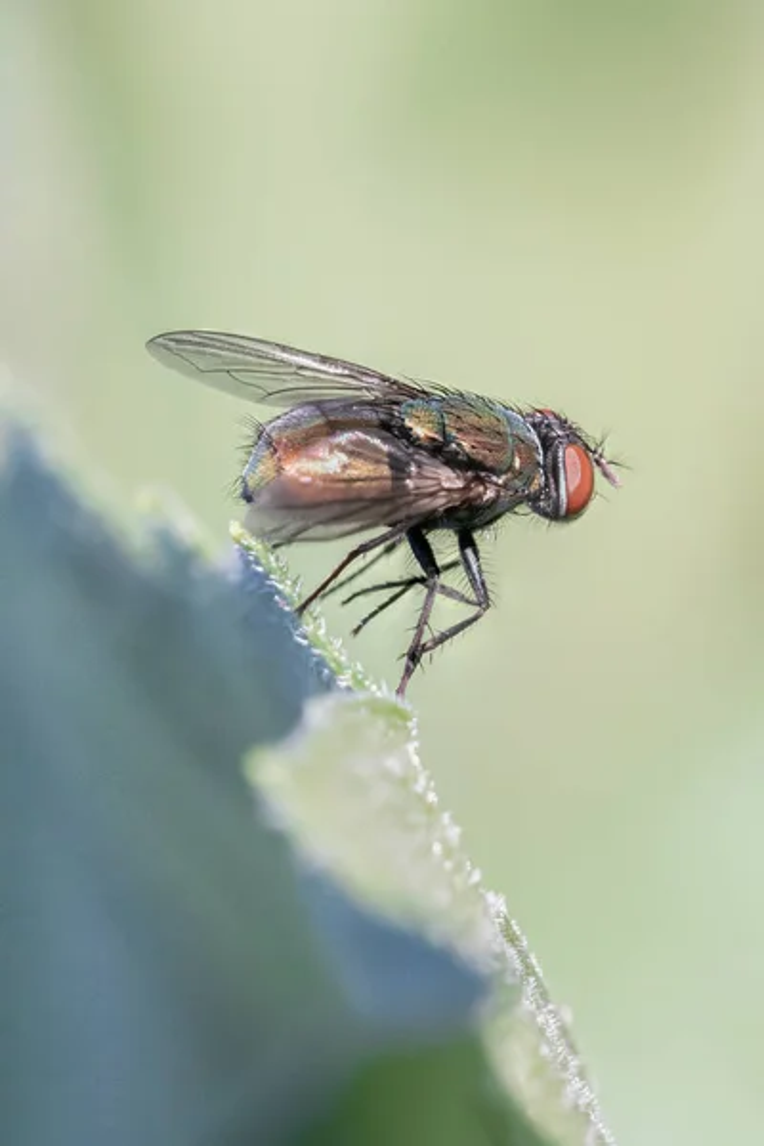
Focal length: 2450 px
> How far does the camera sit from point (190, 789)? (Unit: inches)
Roughly 1.5 in.
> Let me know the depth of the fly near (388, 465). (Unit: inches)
Roughly 2.2 in.
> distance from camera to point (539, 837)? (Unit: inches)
Roughly 2.2 in.
